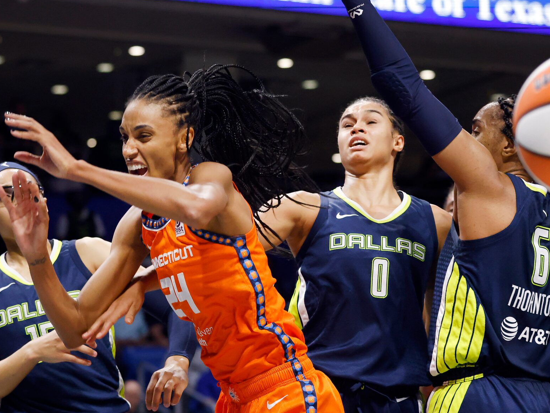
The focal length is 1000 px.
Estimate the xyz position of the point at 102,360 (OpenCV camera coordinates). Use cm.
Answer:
(-65, 58, 381)

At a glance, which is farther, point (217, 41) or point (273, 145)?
point (217, 41)

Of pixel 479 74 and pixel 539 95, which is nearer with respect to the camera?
pixel 539 95

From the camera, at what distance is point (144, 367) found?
34.9 ft

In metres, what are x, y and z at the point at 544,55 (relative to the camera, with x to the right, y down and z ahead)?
(3.78, -2.12, 13.94)

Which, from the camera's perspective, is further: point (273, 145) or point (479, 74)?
point (479, 74)

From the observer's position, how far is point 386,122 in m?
4.33

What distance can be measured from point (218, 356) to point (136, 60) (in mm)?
12606

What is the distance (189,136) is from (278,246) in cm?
80

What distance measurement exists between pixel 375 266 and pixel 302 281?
12.6 inches

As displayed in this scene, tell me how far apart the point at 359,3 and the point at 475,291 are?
100cm

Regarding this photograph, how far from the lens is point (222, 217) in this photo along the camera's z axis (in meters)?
3.19

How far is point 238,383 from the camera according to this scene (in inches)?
128

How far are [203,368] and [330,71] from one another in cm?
612

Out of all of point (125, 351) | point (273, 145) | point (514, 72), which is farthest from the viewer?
point (514, 72)

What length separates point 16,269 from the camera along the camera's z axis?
3.95 metres

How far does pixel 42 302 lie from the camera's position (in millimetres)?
3281

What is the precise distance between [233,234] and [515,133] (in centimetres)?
97

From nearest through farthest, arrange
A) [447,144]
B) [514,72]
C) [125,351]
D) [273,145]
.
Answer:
[447,144] < [273,145] < [125,351] < [514,72]

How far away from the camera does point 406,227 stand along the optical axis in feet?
13.1

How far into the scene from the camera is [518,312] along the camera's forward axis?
320 centimetres

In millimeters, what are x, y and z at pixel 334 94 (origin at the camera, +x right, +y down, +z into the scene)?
(1050, -1954, 17603)

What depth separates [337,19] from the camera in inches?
476
